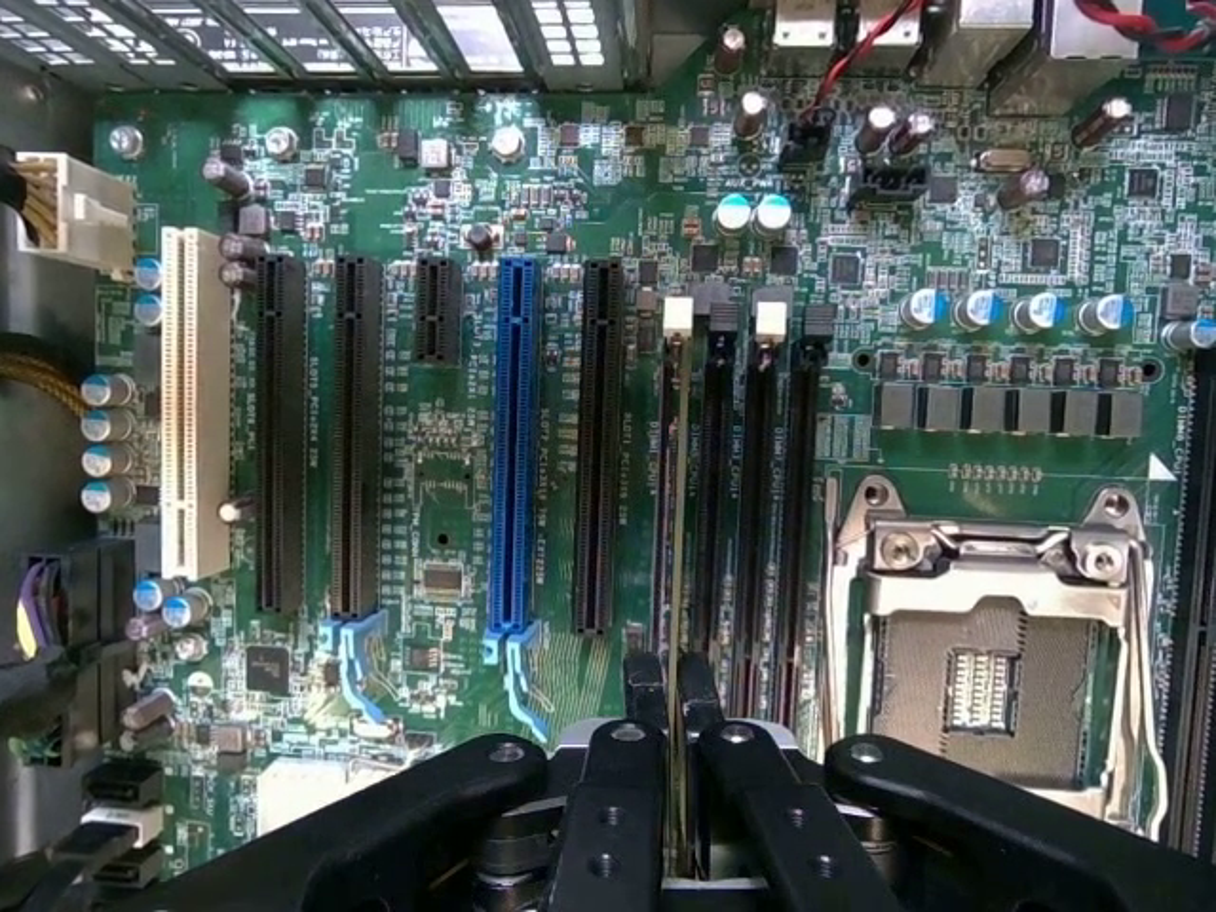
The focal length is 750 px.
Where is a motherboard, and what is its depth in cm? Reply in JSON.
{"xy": [491, 394], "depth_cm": 18.9}
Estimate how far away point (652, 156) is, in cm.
18.2
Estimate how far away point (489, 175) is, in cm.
18.6
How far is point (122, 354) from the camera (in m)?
0.196
